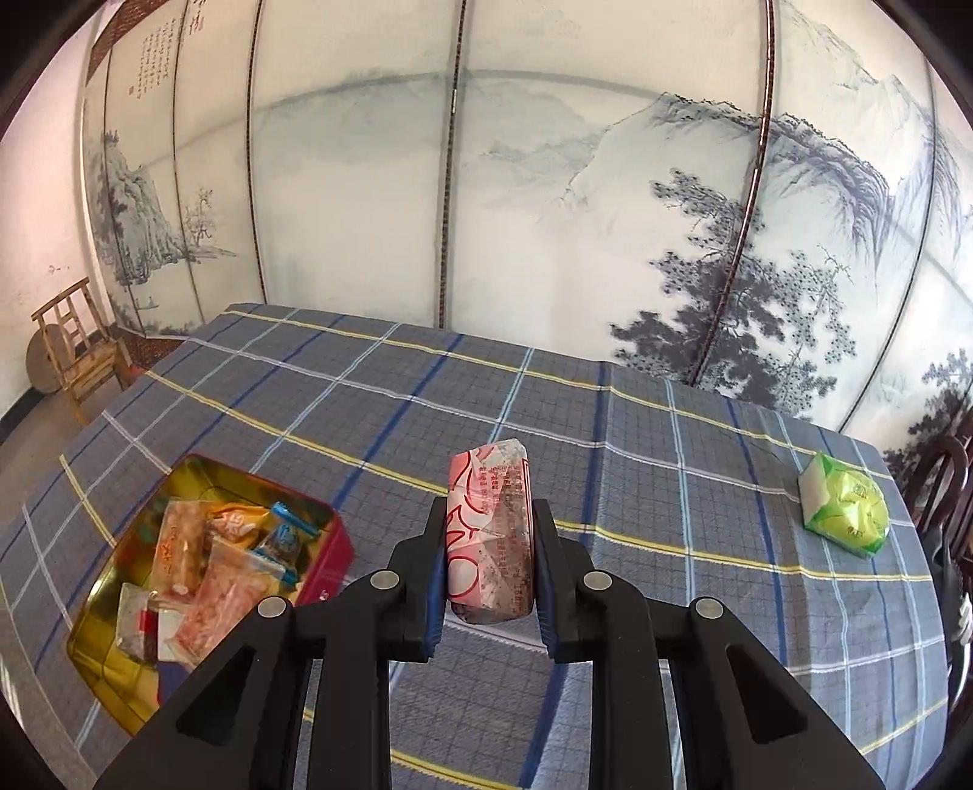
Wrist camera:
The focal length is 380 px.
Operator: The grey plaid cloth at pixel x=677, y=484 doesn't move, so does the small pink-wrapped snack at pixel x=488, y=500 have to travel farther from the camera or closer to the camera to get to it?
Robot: farther
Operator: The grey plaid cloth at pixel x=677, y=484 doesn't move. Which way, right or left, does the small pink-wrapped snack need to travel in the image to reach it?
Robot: right
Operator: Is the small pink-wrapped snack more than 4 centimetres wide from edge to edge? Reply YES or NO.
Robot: NO
